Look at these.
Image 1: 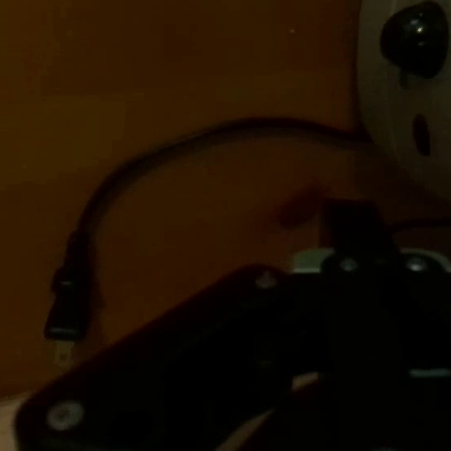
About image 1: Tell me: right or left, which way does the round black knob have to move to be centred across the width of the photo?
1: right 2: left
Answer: 2
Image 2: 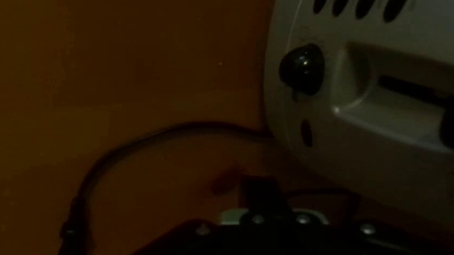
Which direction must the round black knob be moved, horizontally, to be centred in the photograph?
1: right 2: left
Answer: 2
